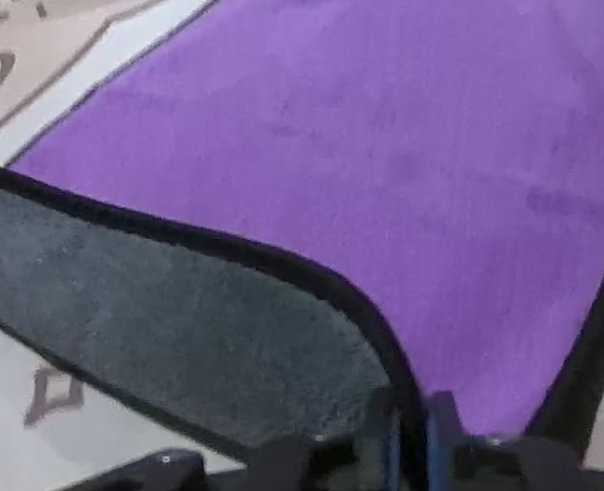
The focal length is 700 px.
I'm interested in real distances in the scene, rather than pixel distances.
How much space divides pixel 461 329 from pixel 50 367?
6.04 inches

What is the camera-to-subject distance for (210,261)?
18.6cm

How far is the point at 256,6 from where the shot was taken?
0.415 metres

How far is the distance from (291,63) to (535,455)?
0.981 ft

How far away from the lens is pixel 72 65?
0.432 m

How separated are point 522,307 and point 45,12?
1.507 feet

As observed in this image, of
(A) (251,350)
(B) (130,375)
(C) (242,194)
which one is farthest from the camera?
(C) (242,194)

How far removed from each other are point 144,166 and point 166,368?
147 mm

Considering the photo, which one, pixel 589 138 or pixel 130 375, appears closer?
pixel 130 375

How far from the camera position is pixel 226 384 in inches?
7.14

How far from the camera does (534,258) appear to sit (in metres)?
0.235

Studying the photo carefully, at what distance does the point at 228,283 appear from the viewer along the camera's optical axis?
182mm

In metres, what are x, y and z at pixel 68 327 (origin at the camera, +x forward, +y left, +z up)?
(0.239, 0.084, -0.029)

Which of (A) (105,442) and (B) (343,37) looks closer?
(A) (105,442)

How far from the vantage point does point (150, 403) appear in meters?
0.207

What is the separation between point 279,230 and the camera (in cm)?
27.4

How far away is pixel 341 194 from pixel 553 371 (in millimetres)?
116

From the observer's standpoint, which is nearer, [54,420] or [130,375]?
[130,375]

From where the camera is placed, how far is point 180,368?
0.193m

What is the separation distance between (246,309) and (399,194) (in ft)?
0.377

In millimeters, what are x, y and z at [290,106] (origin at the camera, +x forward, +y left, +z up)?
(331, 6, 66)

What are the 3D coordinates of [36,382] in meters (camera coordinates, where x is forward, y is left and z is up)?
(0.249, 0.102, -0.051)

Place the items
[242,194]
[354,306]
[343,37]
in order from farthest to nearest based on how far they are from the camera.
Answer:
[343,37], [242,194], [354,306]
